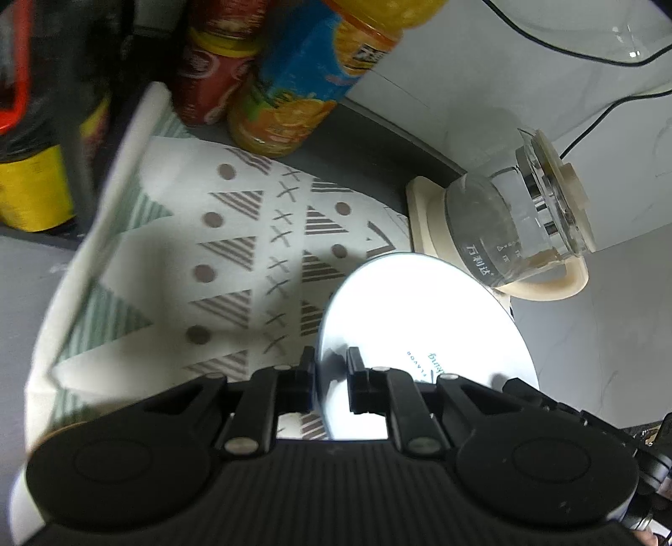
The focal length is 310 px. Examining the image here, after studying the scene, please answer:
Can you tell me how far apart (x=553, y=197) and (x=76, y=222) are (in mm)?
390

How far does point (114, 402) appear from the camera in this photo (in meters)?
0.158

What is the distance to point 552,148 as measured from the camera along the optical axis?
26.5cm

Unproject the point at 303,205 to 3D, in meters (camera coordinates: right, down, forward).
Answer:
(-0.029, -0.071, 0.290)

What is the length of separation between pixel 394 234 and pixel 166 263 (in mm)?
240

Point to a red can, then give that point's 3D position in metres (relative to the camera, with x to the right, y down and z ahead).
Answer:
[210,80], at (-0.100, -0.162, 0.200)

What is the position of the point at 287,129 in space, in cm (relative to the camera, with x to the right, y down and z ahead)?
(-4.0, -12.9, 24.4)

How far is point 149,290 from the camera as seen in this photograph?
193mm

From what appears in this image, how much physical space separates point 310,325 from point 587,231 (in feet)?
0.979

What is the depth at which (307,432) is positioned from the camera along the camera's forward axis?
0.231 meters

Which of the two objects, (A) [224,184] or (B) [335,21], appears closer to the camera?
(B) [335,21]

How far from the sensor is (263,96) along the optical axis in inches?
8.44

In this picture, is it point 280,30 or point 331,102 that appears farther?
point 331,102

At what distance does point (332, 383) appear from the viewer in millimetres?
145

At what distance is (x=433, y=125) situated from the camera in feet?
1.159

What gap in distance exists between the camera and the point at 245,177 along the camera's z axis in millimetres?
259

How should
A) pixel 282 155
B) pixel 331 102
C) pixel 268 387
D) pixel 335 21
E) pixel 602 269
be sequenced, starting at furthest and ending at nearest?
pixel 602 269, pixel 282 155, pixel 331 102, pixel 335 21, pixel 268 387

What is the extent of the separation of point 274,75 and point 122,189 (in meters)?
0.137
